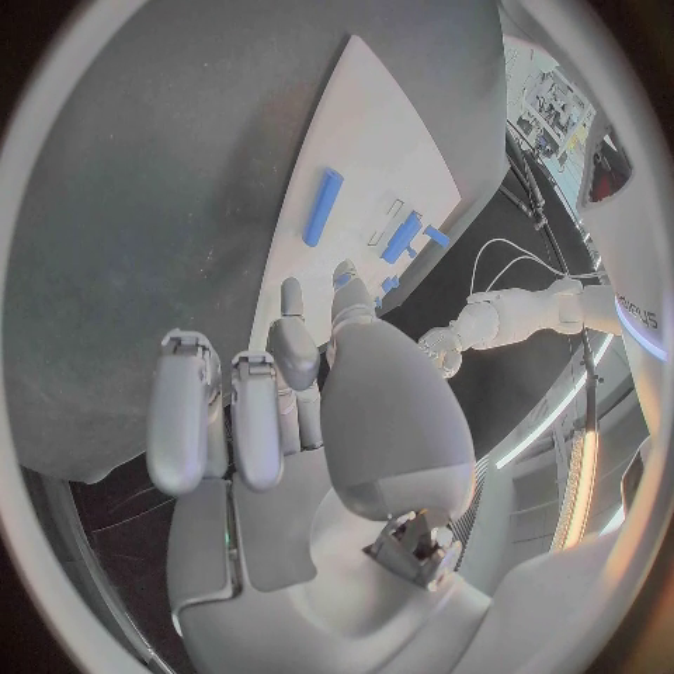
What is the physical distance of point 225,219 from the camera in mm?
104

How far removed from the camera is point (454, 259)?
2.027ft

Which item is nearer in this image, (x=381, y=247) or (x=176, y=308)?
(x=176, y=308)

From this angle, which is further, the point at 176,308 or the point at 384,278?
the point at 384,278

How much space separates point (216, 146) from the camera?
6.8 cm

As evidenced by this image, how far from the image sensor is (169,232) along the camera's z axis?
81mm

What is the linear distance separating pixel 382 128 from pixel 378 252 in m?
0.155

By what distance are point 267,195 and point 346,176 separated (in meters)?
0.062

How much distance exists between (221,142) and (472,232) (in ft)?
2.573

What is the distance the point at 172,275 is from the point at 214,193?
0.055 m

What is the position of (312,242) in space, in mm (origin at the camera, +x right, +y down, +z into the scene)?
(-15, -63, 152)

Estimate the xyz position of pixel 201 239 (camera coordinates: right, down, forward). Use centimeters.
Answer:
(-8.3, -5.0, 10.1)

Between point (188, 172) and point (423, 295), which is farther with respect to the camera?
point (423, 295)

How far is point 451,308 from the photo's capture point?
0.670 m

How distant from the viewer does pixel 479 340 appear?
0.366 meters

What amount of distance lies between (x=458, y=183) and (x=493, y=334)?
0.275 meters

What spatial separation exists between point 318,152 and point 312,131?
1.3 cm

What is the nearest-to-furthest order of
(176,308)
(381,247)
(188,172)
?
1. (188,172)
2. (176,308)
3. (381,247)

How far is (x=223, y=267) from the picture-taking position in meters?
0.131

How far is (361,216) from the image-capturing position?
179mm

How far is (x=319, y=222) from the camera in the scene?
0.138 metres

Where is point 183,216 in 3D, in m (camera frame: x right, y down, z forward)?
(-0.084, -0.055, 0.082)

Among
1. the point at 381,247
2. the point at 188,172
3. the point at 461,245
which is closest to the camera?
the point at 188,172
